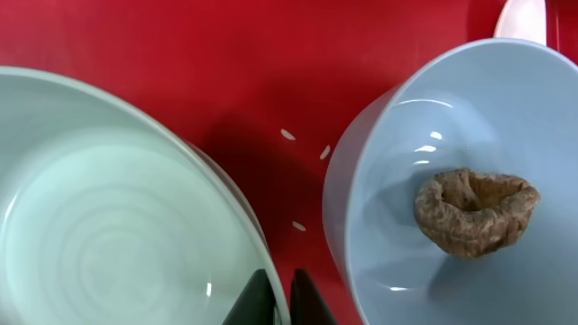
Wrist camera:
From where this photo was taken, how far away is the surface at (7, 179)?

Looks like 4.6 in.

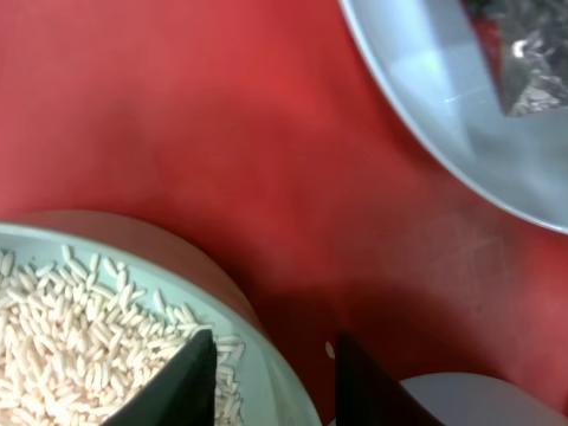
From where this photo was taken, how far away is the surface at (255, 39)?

Looks like 3.8 in.

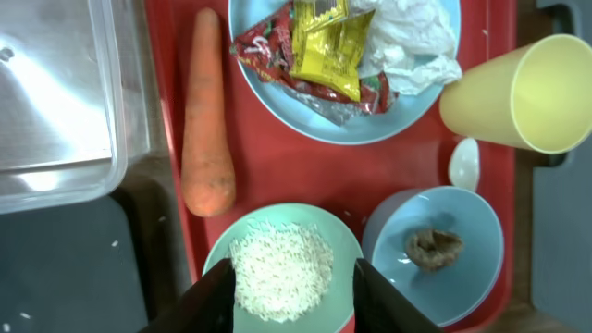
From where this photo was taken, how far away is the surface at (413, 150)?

Looks like 10.7 in.

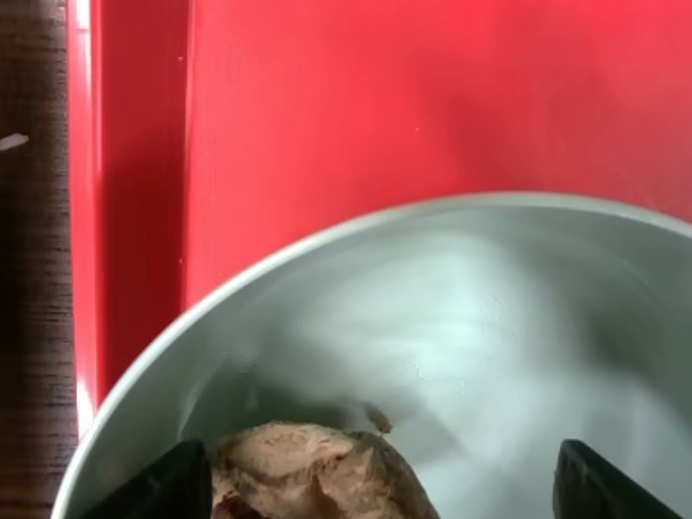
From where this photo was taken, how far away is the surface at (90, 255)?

Looks like 3.9 in.

